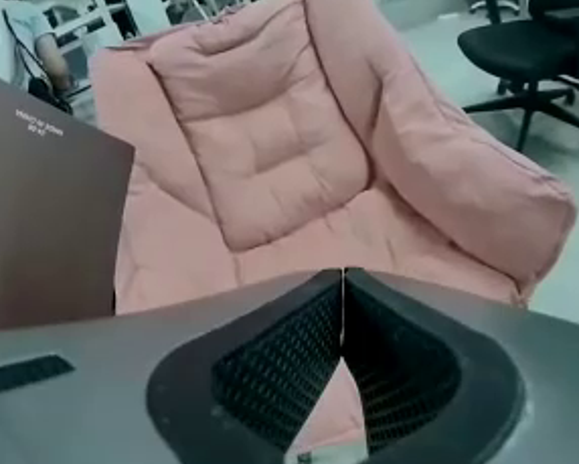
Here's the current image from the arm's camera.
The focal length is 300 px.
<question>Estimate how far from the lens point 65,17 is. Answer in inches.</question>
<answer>60.8 in from the camera.</answer>
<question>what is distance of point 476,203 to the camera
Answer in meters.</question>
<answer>Its depth is about 0.385 m.</answer>
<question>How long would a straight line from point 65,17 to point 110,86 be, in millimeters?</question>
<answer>approx 1893 mm</answer>
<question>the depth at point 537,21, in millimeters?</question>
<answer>It's 868 mm away.</answer>
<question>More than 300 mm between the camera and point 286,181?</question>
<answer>yes</answer>
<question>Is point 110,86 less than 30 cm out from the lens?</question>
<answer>no</answer>
